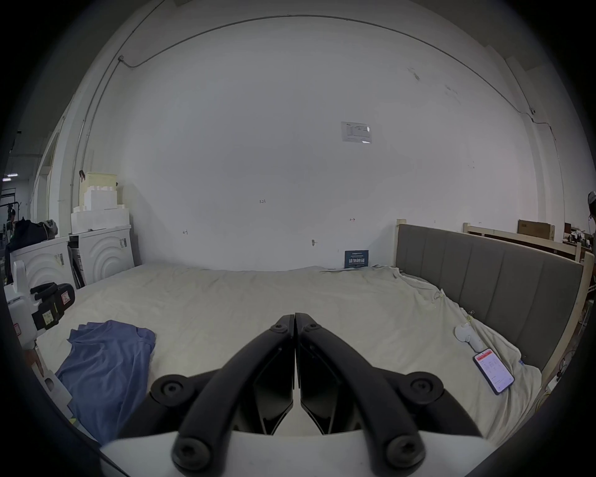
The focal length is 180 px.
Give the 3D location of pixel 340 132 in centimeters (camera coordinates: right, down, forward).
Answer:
(29.4, -75.2, 108.0)

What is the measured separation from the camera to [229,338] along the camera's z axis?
467mm

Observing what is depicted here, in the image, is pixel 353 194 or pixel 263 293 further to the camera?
pixel 353 194

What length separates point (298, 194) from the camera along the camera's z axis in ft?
3.785

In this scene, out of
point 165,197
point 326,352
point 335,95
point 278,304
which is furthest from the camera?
point 165,197

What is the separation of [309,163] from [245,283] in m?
0.860

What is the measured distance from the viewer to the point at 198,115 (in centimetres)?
105.6

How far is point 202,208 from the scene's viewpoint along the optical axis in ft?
3.850

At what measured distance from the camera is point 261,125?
1.080m

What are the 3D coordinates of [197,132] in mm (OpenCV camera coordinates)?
(-793, -838, 1083)

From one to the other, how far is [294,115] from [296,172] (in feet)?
1.454

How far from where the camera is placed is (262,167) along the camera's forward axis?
112.8 cm

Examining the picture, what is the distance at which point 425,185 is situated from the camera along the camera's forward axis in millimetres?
1115

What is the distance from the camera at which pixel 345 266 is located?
1217mm

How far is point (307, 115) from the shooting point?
1063 mm

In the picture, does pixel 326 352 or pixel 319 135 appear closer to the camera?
pixel 326 352

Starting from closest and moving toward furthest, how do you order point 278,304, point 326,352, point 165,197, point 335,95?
point 326,352
point 278,304
point 335,95
point 165,197

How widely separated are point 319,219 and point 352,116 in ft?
2.672

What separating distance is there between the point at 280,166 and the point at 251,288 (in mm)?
797

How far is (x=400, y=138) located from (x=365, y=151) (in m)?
0.337

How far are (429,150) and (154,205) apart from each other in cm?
234.8

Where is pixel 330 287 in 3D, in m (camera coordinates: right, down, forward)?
(0.161, 0.240, 0.851)

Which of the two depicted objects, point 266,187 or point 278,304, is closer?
point 278,304
